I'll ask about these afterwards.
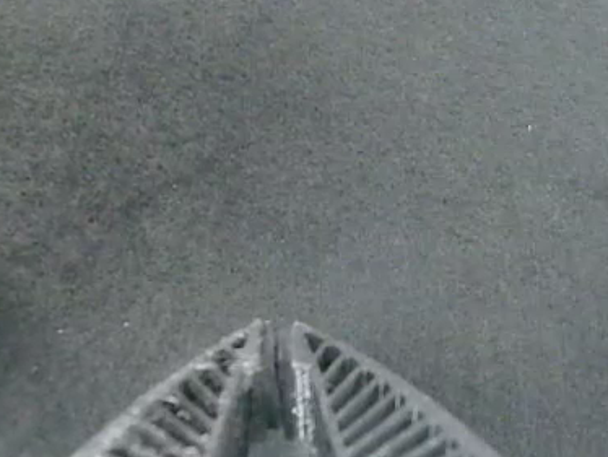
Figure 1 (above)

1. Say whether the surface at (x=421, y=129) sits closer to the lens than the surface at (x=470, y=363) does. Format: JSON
{"value": false}
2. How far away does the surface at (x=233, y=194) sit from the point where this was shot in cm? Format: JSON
{"value_cm": 19.3}
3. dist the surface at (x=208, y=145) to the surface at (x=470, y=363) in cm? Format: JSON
{"value_cm": 8.9}
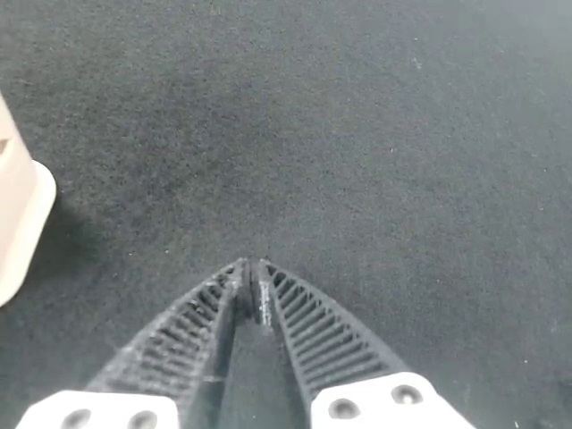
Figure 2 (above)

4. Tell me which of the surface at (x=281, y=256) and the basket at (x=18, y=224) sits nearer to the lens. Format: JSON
{"value": "basket at (x=18, y=224)"}
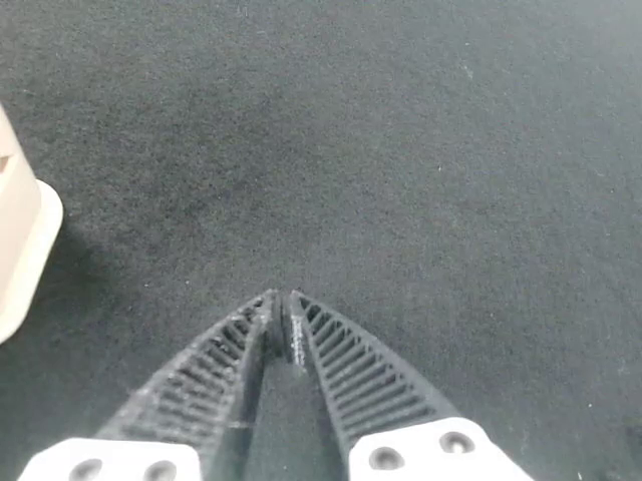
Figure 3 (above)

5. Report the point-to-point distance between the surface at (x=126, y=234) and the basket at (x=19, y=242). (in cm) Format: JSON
{"value_cm": 3.4}
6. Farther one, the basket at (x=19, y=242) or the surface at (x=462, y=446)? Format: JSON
{"value": "basket at (x=19, y=242)"}
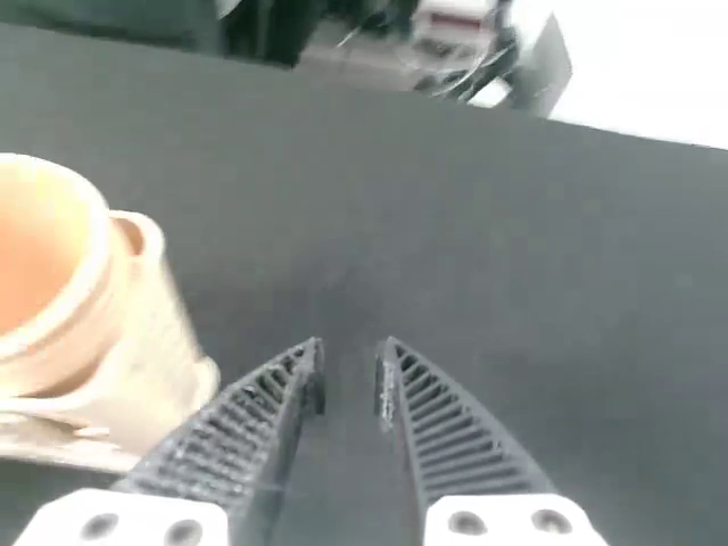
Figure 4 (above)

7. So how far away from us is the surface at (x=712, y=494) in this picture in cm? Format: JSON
{"value_cm": 30.9}
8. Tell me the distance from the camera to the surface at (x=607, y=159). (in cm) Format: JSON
{"value_cm": 41.6}
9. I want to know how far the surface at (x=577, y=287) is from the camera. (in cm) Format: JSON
{"value_cm": 36.2}
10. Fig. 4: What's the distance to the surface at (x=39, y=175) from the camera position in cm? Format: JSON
{"value_cm": 16.6}
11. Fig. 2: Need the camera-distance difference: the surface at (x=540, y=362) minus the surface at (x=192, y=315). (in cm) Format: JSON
{"value_cm": 8.7}
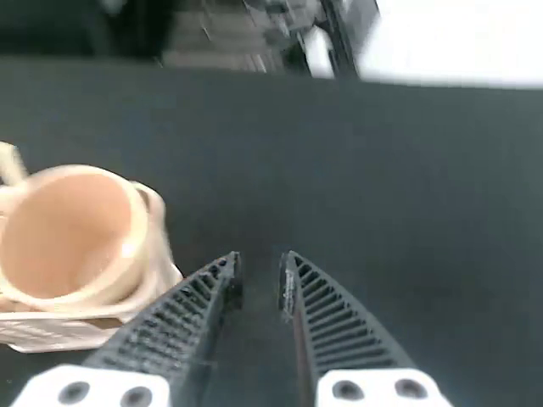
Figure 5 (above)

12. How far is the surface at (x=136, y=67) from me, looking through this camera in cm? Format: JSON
{"value_cm": 43.6}
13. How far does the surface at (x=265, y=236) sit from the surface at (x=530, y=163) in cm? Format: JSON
{"value_cm": 32.1}
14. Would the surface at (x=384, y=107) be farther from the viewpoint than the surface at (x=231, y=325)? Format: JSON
{"value": true}
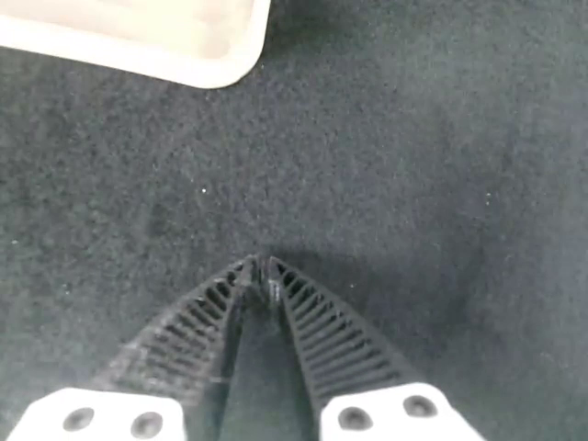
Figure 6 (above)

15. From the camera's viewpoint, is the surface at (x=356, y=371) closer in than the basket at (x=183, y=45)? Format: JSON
{"value": true}
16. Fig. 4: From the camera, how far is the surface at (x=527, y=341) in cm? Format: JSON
{"value_cm": 34.0}
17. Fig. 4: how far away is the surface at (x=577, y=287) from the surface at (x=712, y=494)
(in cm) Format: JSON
{"value_cm": 14.6}
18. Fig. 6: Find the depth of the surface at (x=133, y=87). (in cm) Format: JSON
{"value_cm": 12.4}
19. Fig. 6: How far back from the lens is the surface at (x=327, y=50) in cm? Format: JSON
{"value_cm": 13.0}
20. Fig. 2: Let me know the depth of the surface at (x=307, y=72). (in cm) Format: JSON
{"value_cm": 23.3}
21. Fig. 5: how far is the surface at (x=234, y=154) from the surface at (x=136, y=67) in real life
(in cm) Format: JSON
{"value_cm": 15.5}
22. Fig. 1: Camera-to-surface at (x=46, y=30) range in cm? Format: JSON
{"value_cm": 20.5}
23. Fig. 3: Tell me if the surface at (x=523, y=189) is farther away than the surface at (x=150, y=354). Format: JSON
{"value": true}
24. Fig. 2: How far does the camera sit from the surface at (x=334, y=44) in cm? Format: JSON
{"value_cm": 24.9}
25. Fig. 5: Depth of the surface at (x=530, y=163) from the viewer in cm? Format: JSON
{"value_cm": 44.2}
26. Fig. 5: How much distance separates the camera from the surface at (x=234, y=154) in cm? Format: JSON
{"value_cm": 40.5}
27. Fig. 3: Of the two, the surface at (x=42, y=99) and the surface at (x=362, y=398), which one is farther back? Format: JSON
{"value": "surface at (x=42, y=99)"}
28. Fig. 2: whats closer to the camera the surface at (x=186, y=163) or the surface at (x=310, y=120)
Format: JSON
{"value": "surface at (x=186, y=163)"}
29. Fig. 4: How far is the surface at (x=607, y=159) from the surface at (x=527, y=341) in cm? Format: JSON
{"value_cm": 17.8}
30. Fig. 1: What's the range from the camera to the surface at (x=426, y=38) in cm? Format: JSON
{"value_cm": 23.1}
